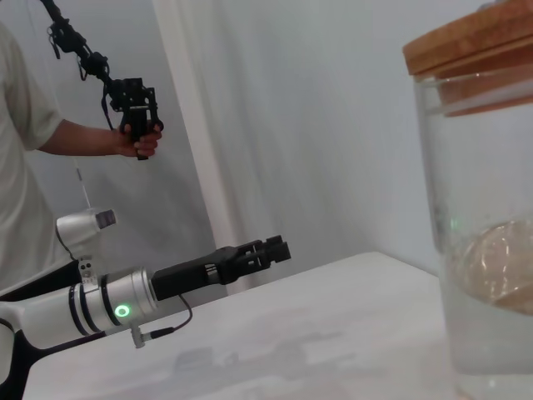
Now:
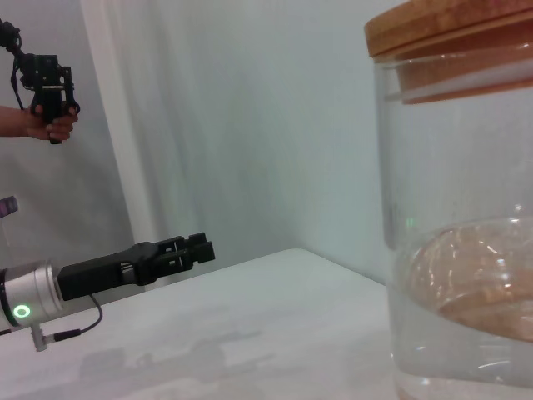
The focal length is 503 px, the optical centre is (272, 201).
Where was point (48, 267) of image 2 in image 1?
[143, 270]
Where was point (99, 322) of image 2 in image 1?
[189, 321]
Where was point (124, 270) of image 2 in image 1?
[209, 272]
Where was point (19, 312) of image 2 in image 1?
[120, 311]
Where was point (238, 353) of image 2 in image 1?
[317, 352]
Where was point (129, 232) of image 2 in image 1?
[211, 239]
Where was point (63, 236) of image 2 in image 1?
[153, 245]
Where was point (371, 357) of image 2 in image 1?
[448, 355]
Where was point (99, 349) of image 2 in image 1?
[190, 348]
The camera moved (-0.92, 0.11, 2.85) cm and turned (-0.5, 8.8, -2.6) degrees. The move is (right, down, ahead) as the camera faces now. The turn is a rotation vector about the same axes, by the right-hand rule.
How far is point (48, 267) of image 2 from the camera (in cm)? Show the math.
In image 1: (143, 270)
Lens distortion: small
Corrected for the turn = (143, 270) rotated by (0.5, -8.8, 2.6) degrees = (54, 261)
Disparity in x = 54 − 48 = 6 px, too small to triangulate
Depth ≈ 43.6 cm
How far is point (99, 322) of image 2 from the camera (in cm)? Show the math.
In image 1: (189, 321)
Lens distortion: small
Corrected for the turn = (189, 321) rotated by (0.5, -8.8, 2.6) degrees = (102, 315)
Disparity in y = 315 − 322 = -7 px, too small to triangulate
Depth ≈ 66.1 cm
